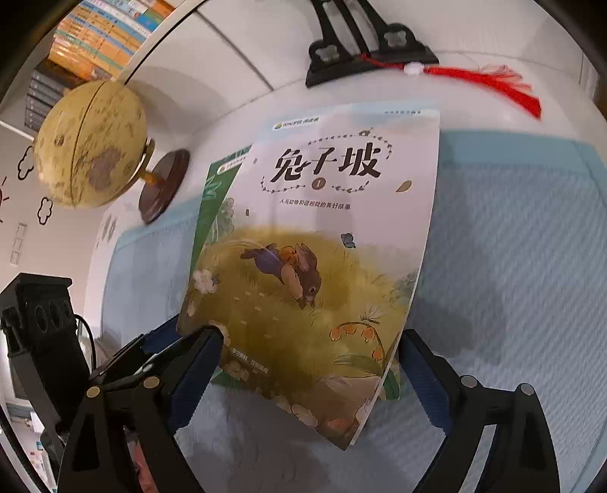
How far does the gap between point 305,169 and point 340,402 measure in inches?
5.78

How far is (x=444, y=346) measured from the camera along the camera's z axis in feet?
0.33

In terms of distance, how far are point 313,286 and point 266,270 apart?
0.114 ft

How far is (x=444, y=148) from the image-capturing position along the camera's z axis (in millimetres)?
124

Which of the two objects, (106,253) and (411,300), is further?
(106,253)

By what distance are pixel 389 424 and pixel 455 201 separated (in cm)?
13.3

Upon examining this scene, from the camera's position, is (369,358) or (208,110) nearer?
(369,358)

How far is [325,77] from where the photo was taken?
198 millimetres

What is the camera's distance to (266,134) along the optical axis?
195 mm

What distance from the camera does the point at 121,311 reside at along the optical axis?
28.4 centimetres

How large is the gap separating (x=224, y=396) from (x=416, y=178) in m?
0.20

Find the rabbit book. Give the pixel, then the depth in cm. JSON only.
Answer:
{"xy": [323, 243], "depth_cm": 13.1}

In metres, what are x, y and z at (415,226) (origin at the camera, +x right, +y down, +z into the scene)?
(0.055, -0.021, 0.108)

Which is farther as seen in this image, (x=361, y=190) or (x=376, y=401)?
(x=361, y=190)

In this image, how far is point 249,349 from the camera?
13.5 centimetres

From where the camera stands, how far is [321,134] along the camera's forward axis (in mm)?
160

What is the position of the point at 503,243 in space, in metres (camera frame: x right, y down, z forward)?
(0.110, -0.014, 0.095)

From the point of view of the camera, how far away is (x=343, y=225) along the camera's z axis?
0.13m
